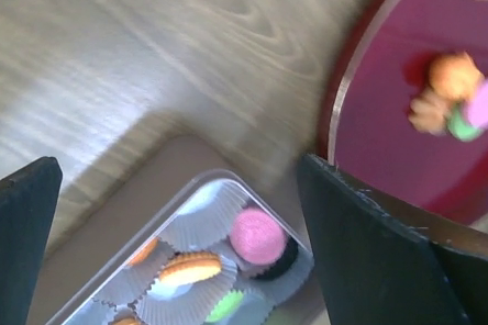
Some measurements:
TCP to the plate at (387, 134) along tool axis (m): 0.14
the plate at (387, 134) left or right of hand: right
